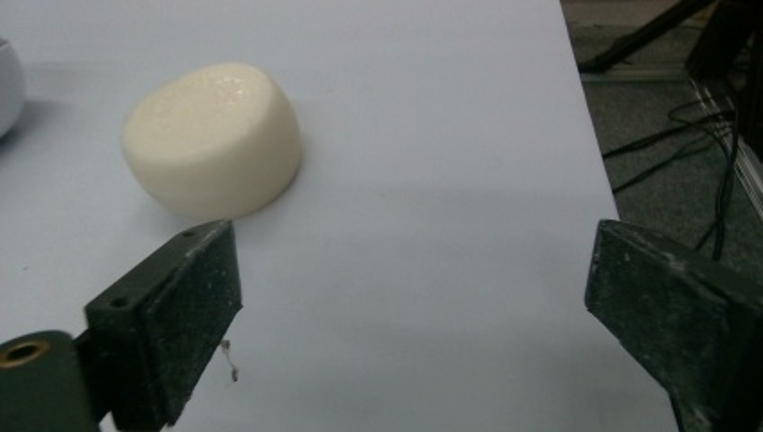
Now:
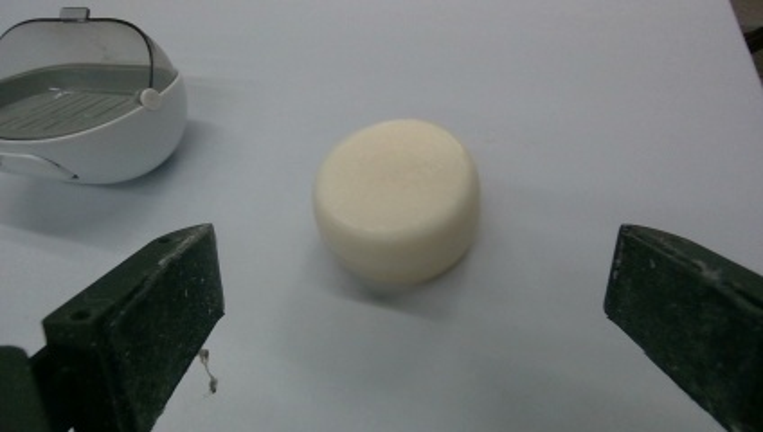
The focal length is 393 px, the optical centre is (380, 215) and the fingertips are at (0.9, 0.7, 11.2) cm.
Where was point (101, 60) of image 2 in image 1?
out of view
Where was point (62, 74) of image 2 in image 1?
out of view
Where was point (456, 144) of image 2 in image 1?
[259, 75]
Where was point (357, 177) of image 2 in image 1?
[164, 116]
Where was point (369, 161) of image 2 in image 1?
[178, 101]
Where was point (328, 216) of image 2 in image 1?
[132, 153]
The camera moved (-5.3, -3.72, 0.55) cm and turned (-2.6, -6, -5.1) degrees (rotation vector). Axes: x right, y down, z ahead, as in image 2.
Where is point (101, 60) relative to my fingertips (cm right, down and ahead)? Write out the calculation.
Same point in image 1: out of view, so can't triangulate
Estimated depth ~ 22.3 cm
Right of the camera ~ -16.0 cm
Down from the camera ~ -8.9 cm
From the fingertips = (right, down, depth) - fingertips = (-16.0, -8.9, 22.3) - (0.9, 0.7, 11.2) = (-16.9, -9.6, 11.1) cm
Between the fingers? no
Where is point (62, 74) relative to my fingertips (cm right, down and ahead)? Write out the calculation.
Same point in image 1: out of view, so can't triangulate
Estimated depth ~ 23.5 cm
Right of the camera ~ -19.3 cm
Down from the camera ~ -8.5 cm
From the fingertips = (right, down, depth) - fingertips = (-19.3, -8.5, 23.5) - (0.9, 0.7, 11.2) = (-20.2, -9.2, 12.3) cm
Between the fingers? no
